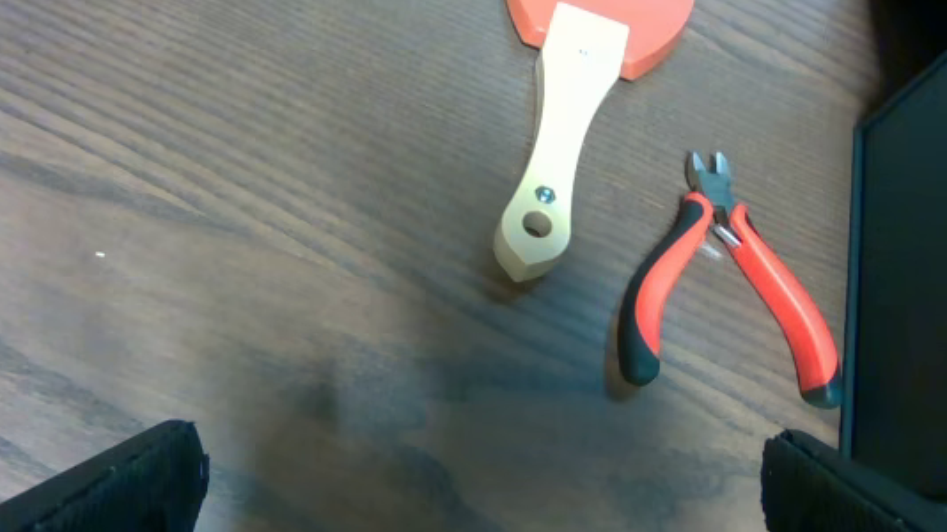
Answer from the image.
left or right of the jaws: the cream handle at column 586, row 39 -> Right.
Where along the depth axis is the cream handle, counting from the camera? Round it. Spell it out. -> Twenty-four centimetres.
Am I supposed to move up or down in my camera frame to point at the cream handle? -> Up.
